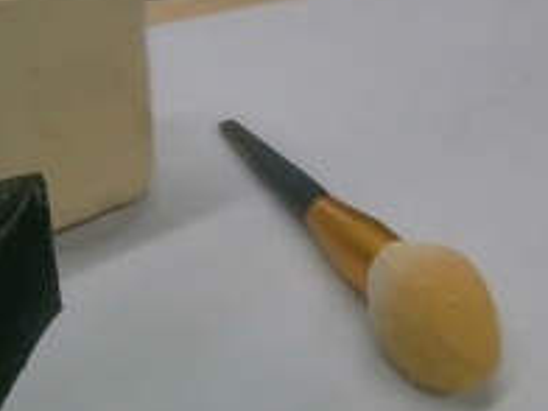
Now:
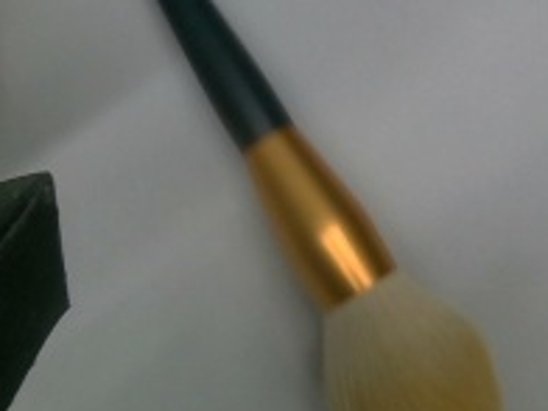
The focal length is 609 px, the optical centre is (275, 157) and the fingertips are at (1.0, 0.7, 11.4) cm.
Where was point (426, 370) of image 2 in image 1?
[431, 279]
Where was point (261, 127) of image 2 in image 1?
[312, 197]
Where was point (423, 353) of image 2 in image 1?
[426, 270]
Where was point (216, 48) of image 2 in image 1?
[284, 172]
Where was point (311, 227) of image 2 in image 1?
[345, 231]
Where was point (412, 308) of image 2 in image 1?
[415, 245]
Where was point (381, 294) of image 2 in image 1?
[394, 243]
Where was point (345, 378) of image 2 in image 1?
[381, 307]
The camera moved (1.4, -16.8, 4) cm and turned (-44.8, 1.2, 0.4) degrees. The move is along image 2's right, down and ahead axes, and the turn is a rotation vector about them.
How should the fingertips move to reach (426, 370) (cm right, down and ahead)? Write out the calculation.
In image 1: (431, 279)
Lens distortion: small
Without the rotation = (431, 279) rotated by (44.8, -1.2, -0.4) degrees = (442, -246)
Shift in y = -246 - 370 = -616 px
Pixels from centre = -246 - 157 = -403 px
Depth = (focal length * move down - pixels from centre * move ahead) / shift = (609 * (-16.8) - (-403) * 4) / (-616) = (-10231.2 - (-1612)) / (-616) = -8619.2 / (-616) = 14.0 cm
Right of the camera = (x - centre x) * depth / focal length = (426 - 275) * 14.0 / 609 = 3.5 cm
Down from the camera = (y - centre y) * depth / focal length = (370 - 157) * 14.0 / 609 = 4.9 cm
Offset = (right, down, depth) - fingertips = (3.5, 4.9, 14.0) - (1.0, 0.7, 11.4) = (2.5, 4.2, 2.6) cm
Between the fingers? no
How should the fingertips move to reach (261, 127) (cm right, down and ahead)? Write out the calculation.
In image 1: (312, 197)
Lens distortion: small
Without the rotation = (312, 197) rotated by (44.8, -1.2, -0.4) degrees = (307, -373)
Shift in y = -373 - 127 = -500 px
Pixels from centre = -373 - 157 = -530 px
Depth = (focal length * move down - pixels from centre * move ahead) / shift = (609 * (-16.8) - (-530) * 4) / (-500) = (-10231.2 - (-2120)) / (-500) = -8111.2 / (-500) = 16.2 cm
Right of the camera = (x - centre x) * depth / focal length = (261 - 275) * 16.2 / 609 = -0.4 cm
Down from the camera = (y - centre y) * depth / focal length = (127 - 157) * 16.2 / 609 = -0.8 cm
Offset = (right, down, depth) - fingertips = (-0.4, -0.8, 16.2) - (1.0, 0.7, 11.4) = (-1.4, -1.5, 4.8) cm
Between the fingers? no
